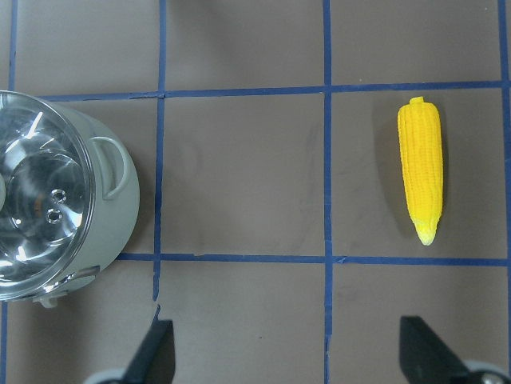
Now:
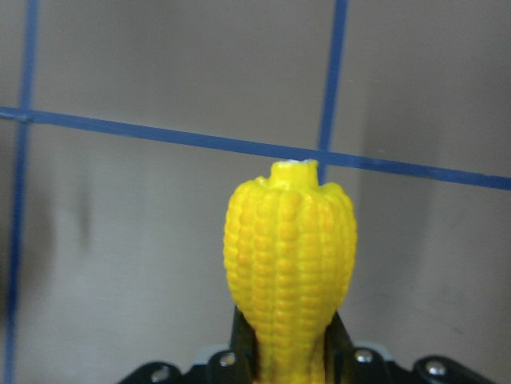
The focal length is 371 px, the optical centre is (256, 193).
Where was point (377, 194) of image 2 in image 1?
[363, 103]
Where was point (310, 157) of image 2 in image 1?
[322, 90]
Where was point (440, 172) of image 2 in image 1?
[396, 85]
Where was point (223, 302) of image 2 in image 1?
[284, 181]
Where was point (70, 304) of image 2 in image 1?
[195, 197]
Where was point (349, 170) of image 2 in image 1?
[344, 93]
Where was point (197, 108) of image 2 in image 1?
[255, 74]
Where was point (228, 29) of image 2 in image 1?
[267, 31]
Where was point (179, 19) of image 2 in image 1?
[240, 30]
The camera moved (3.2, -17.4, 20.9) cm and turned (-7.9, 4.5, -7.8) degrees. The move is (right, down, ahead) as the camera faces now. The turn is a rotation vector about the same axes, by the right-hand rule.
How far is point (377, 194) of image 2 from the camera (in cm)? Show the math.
Same point in image 1: (363, 103)
Lens distortion: small
Without the rotation = (363, 103) rotated by (7.9, -4.5, 7.8) degrees = (351, 63)
Disparity in y = 63 - 194 = -131 px
Pixels from centre = 63 - 193 = -130 px
Depth = (focal length · move down - pixels from centre · move ahead) / disparity = (371 · (-17.4) - (-130) · 20.9) / (-131) = (-6455.4 - (-2717)) / (-131) = -3738.4 / (-131) = 28.5 cm
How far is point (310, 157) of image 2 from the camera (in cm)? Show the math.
Same point in image 1: (322, 90)
Lens distortion: small
Without the rotation = (322, 90) rotated by (7.9, -4.5, 7.8) degrees = (312, 43)
Disparity in y = 43 - 157 = -114 px
Pixels from centre = 43 - 193 = -150 px
Depth = (focal length · move down - pixels from centre · move ahead) / disparity = (371 · (-17.4) - (-150) · 20.9) / (-114) = (-6455.4 - (-3135)) / (-114) = -3320.4 / (-114) = 29.1 cm
